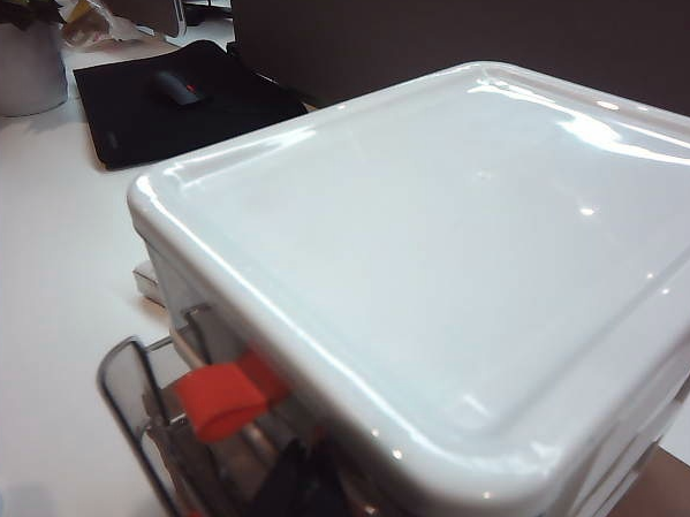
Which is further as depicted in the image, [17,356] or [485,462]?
[17,356]

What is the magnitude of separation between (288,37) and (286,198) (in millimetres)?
722

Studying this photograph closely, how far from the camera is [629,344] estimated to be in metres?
0.10

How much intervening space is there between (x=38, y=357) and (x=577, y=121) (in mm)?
429

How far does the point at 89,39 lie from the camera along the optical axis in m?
1.09

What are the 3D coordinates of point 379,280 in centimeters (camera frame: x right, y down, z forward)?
(0.8, 0.5, 11.5)

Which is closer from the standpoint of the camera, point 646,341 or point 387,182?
point 646,341

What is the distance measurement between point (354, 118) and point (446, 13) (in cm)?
44.9

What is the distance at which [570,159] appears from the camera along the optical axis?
159 mm

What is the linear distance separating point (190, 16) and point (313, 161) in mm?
1218

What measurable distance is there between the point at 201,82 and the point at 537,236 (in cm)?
82.1

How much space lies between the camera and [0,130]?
77.4cm

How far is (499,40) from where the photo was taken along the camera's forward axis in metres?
0.53

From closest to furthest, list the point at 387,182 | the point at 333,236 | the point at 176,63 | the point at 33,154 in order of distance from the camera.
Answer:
the point at 333,236 < the point at 387,182 < the point at 33,154 < the point at 176,63

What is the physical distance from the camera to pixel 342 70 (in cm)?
73.2

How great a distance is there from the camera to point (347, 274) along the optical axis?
4.60 inches

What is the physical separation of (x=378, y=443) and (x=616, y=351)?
0.05 meters

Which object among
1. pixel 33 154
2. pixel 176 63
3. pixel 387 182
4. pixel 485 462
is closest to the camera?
pixel 485 462

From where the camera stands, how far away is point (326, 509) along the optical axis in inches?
3.12

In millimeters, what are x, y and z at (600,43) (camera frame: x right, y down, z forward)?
(224, -189, 455)

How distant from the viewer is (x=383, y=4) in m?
0.62

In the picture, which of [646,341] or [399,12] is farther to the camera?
[399,12]

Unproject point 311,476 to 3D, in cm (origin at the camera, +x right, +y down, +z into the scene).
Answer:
(-0.6, 3.8, 9.2)
